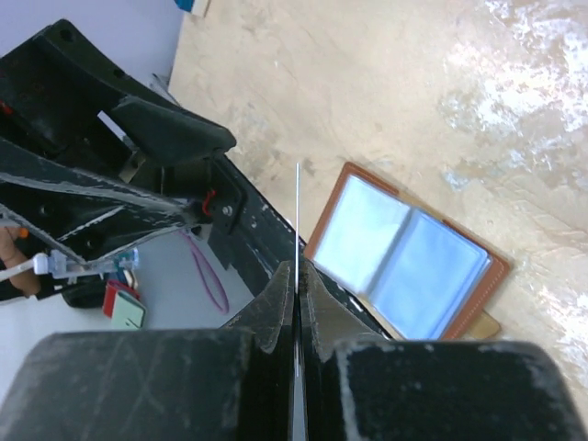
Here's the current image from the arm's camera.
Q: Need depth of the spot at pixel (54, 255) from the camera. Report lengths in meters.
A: The spot at pixel (54, 255) sits about 0.678 meters away.
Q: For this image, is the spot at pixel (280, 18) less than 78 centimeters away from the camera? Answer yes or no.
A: Yes.
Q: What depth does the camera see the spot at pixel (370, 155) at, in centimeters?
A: It's roughly 32.4 centimeters from the lens.
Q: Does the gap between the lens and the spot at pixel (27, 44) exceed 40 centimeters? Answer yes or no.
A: No.
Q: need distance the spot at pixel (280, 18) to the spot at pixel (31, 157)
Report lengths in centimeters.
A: The distance is about 32.9 centimeters.
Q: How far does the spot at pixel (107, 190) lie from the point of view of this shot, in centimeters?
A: 17.5 centimeters, roughly.
